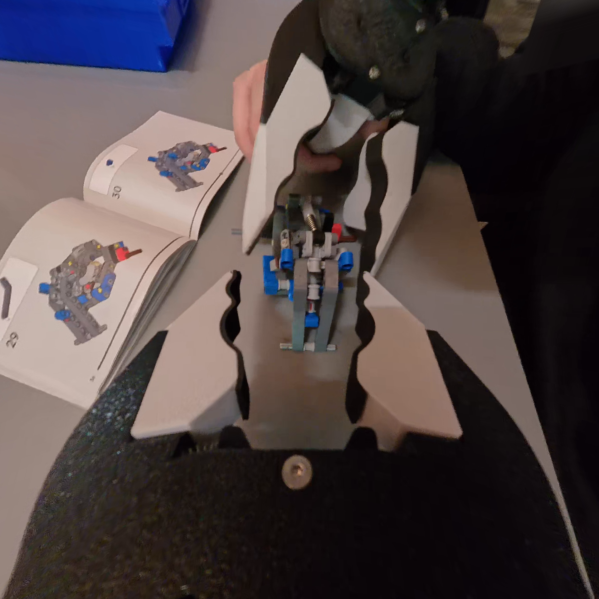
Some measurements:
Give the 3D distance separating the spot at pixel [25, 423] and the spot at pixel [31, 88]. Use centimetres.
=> 33.2 centimetres
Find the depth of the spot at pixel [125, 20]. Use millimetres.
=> 240 millimetres
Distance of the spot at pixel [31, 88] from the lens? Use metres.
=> 0.260 metres
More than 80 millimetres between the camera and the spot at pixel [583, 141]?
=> yes
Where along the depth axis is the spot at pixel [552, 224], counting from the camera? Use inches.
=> 7.7 inches
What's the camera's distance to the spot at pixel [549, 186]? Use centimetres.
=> 20.2 centimetres
